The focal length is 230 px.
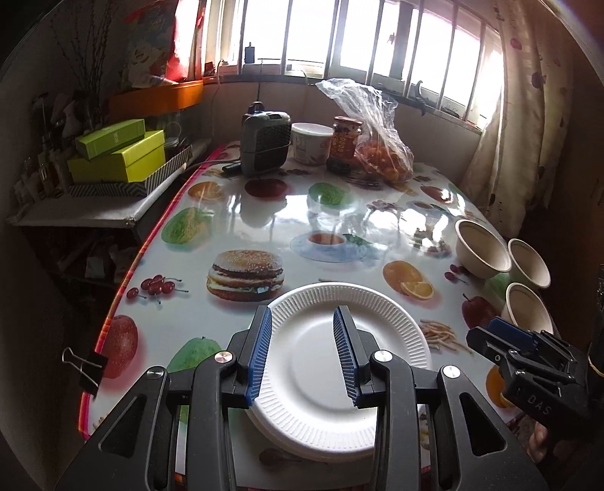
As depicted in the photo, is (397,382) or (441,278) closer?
(397,382)

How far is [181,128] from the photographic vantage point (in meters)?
0.547

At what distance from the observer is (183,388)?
0.062 metres

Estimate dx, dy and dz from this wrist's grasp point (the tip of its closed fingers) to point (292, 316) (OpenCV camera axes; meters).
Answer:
(-0.008, 0.030, 0.101)

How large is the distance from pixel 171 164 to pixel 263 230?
1.083 ft

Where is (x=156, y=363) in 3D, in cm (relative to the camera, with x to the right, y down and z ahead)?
(-14.4, 11.0, 18.0)

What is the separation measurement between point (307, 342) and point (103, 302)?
931 millimetres

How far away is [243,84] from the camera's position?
1.913ft

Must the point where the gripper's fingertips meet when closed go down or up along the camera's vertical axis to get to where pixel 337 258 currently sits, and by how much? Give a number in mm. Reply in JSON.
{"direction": "up", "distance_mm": 28}

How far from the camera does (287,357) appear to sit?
20.5cm

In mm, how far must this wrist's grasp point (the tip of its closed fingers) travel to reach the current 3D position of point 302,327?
106

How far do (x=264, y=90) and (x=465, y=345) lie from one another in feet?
2.655

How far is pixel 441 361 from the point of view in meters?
0.207

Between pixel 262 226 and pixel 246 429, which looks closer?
pixel 246 429

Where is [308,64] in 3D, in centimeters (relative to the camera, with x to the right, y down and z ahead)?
(2.6, -60.7, 56.6)

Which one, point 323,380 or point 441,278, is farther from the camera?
point 441,278

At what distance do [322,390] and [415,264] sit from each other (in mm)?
232

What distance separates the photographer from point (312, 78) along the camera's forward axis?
580mm

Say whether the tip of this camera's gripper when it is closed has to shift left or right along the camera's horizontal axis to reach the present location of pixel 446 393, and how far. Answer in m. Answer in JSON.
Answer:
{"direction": "right", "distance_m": 0.046}

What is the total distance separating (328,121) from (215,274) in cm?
64.8

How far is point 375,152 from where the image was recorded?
0.515 metres

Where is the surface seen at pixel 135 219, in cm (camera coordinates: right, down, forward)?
(-31.2, -6.4, 35.6)

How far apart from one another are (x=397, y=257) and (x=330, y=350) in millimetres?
187

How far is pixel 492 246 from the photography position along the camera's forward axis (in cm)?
32.6

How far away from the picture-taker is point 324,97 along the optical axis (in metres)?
0.623

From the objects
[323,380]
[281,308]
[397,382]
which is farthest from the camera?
[281,308]

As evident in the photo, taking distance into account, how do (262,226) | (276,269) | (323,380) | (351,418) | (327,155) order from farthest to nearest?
(327,155) > (262,226) > (276,269) > (323,380) > (351,418)
